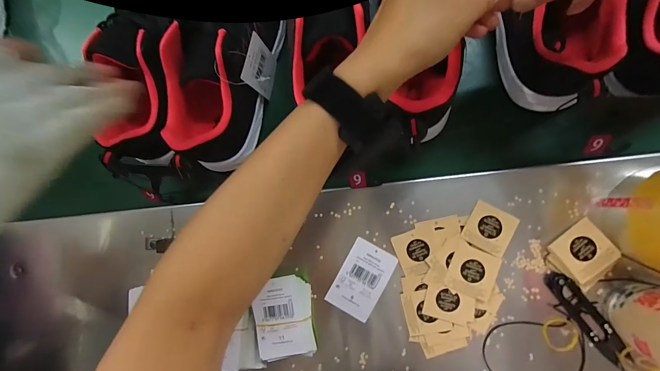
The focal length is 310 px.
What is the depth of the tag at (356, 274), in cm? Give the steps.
Edges: (379, 247), (344, 312)
True span across the line of sight ≈ 7.7 cm
Span in the image = sqrt((379 - 344)^2 + (312 - 247)^2) = 74 px
Distance from the camera = focal length * true span / span in the image = 310 * 7.7 / 74 = 32.3 cm
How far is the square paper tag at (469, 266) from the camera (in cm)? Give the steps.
Edges: (450, 262), (495, 283)
True span across the line of sight ≈ 5.0 cm
Span in the image = sqrt((495 - 450)^2 + (283 - 262)^2) = 50 px
Distance from the camera = focal length * true span / span in the image = 310 * 5.0 / 50 = 31.0 cm
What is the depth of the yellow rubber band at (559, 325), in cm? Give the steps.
Edges: (542, 334), (580, 334)
True span across the line of sight ≈ 3.6 cm
Span in the image = 580 - 542 = 38 px
Distance from the camera = focal length * true span / span in the image = 310 * 3.6 / 38 = 29.4 cm
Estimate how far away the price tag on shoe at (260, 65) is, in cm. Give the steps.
Edges: (253, 31), (269, 100)
True span across the line of sight ≈ 7.6 cm
Span in the image = sqrt((269 - 253)^2 + (100 - 31)^2) = 71 px
Distance from the camera = focal length * true span / span in the image = 310 * 7.6 / 71 = 33.2 cm
